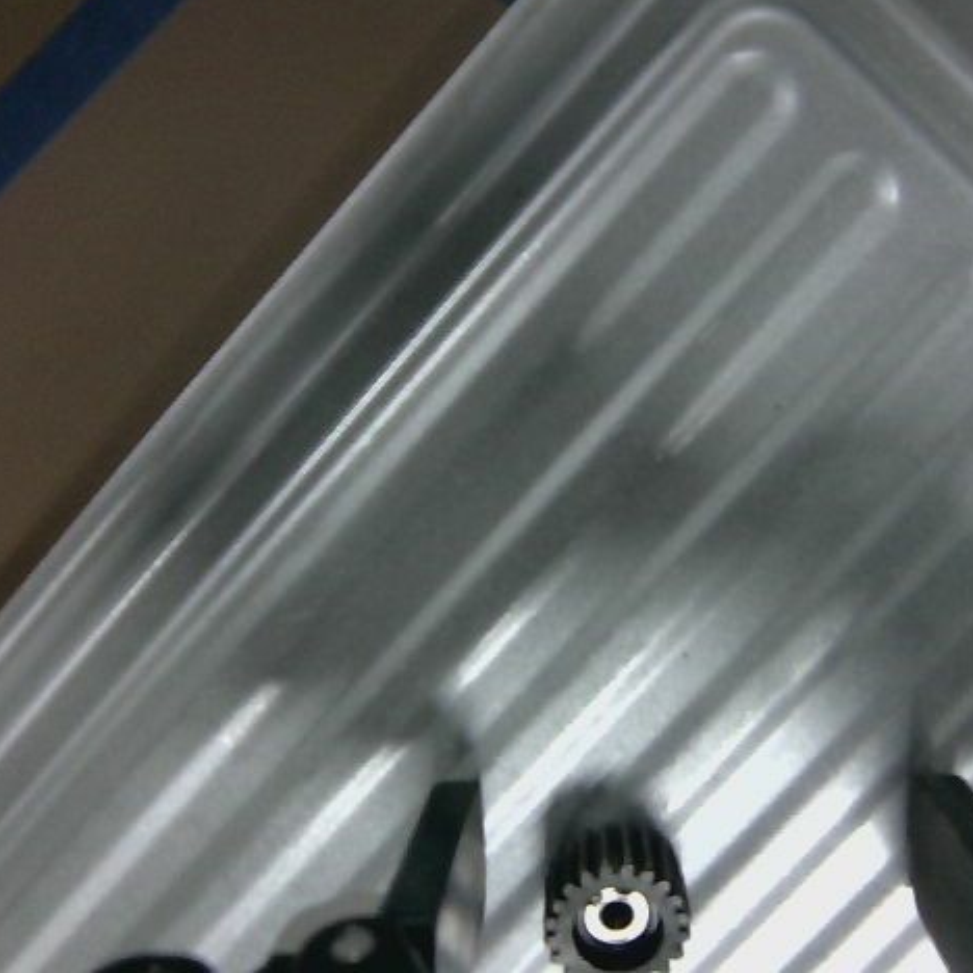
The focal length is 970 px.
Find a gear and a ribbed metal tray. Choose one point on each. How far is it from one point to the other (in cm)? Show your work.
Gear: pixel (616, 901), depth ≈ 13.9 cm
Ribbed metal tray: pixel (766, 406), depth ≈ 14.0 cm
Offset in the image plane ≈ 7.5 cm
Depth offset = 14.0 - 13.9 = 0.1 cm
Total distance = √(offset in the image plane² + depth offset²) = √(7.5² + 0.1²) = 7.5 cm
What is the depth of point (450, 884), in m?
0.12
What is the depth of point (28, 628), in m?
0.14
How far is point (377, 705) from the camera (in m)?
0.14
